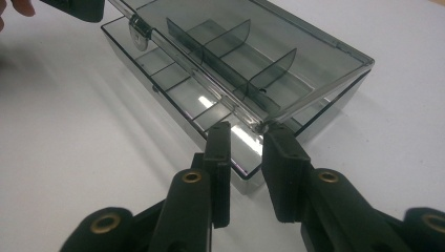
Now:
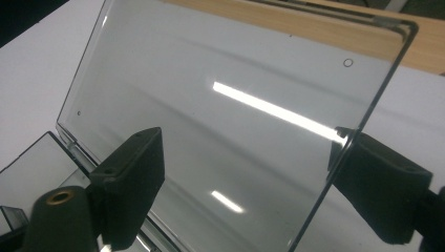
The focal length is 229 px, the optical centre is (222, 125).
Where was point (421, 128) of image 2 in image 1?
out of view
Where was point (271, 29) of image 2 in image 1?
out of view
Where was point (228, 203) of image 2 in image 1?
hidden
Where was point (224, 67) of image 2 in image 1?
out of view
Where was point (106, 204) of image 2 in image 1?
on the gripper
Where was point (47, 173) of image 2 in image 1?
[193, 12]
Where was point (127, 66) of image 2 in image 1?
out of view
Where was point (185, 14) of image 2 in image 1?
out of view
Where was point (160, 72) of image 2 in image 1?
out of view
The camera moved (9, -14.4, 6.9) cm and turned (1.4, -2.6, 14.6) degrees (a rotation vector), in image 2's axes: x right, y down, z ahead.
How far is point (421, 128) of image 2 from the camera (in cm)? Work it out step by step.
Same point in image 1: out of view, so can't triangulate
Estimated depth ≈ 16.0 cm
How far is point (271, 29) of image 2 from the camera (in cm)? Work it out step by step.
Same point in image 1: out of view, so can't triangulate
Estimated depth ≈ 24.7 cm
